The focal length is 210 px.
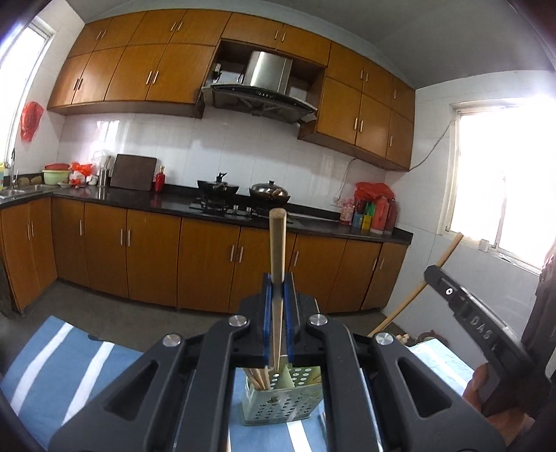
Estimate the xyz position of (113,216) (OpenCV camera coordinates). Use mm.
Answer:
(-1067, -66, 1088)

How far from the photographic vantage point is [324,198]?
2.066 meters

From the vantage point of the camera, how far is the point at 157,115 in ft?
4.903

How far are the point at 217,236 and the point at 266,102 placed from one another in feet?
3.312

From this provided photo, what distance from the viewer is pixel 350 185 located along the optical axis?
6.923 ft

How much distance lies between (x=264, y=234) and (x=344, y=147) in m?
1.089

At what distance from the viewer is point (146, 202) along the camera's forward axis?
1.237 metres

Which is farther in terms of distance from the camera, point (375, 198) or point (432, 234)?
point (375, 198)

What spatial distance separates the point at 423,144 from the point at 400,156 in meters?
0.307

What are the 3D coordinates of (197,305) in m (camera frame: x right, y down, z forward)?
(-0.574, 0.565, 1.391)

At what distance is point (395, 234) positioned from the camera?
193.7 centimetres

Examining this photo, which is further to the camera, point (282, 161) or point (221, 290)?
point (282, 161)

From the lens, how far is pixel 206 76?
1213 mm

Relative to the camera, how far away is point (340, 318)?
5.693 ft

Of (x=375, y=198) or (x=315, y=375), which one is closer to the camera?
(x=315, y=375)

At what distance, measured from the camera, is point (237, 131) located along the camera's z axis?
5.647 feet

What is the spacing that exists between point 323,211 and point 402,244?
0.856 meters
